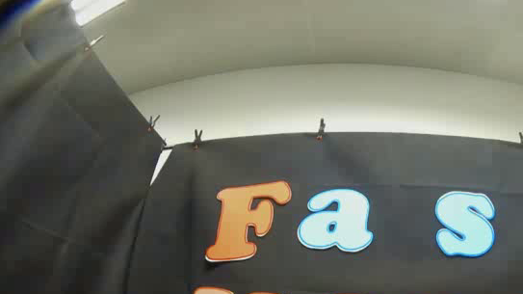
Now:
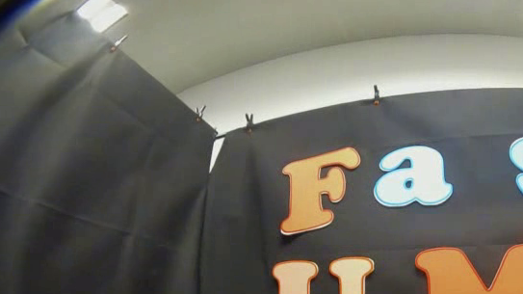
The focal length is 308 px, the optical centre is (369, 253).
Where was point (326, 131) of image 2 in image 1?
[265, 160]
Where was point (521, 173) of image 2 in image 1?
[443, 229]
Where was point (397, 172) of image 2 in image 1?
[323, 213]
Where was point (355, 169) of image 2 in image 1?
[285, 205]
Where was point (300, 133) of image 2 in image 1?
[240, 159]
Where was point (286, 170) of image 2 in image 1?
[220, 195]
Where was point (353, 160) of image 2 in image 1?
[285, 195]
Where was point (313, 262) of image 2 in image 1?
[231, 292]
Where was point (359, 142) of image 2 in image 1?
[294, 177]
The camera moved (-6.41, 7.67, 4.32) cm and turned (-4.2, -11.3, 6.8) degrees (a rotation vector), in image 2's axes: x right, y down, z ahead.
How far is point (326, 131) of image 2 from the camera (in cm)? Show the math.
Match in image 1: (265, 160)
Lens distortion: too large to triangulate
Depth by eye: about 105.3 cm
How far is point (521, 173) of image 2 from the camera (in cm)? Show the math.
Match in image 1: (443, 229)
Lens distortion: too large to triangulate
Depth by eye: about 79.3 cm
